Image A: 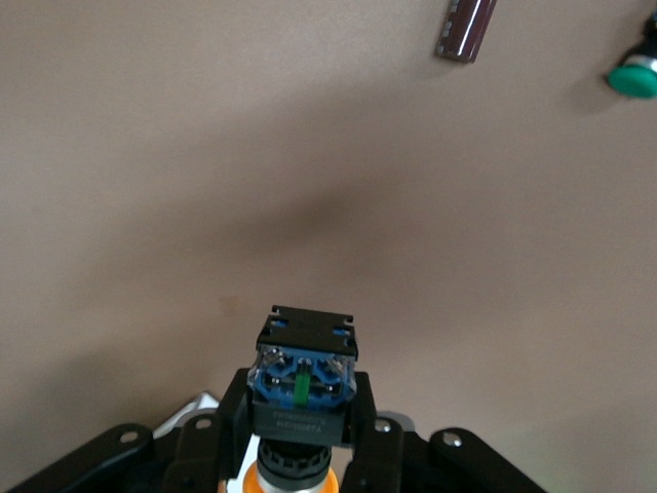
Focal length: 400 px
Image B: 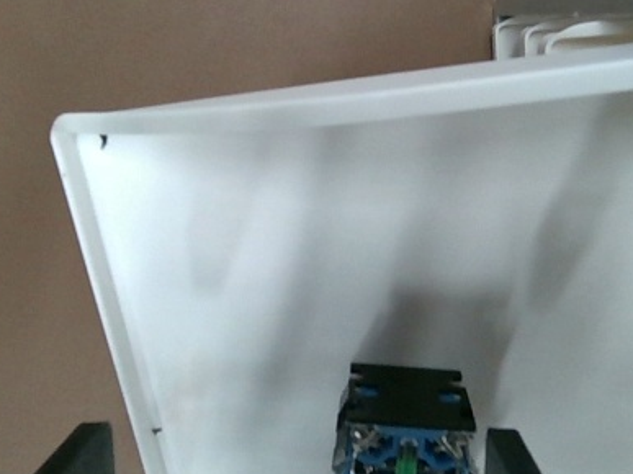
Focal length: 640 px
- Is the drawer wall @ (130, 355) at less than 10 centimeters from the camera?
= No
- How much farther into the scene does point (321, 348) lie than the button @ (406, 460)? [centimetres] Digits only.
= 2.6
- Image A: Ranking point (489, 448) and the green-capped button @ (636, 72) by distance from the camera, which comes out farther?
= green-capped button @ (636, 72)
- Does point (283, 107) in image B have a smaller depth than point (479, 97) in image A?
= Yes
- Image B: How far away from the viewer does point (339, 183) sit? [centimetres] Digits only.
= 16.1
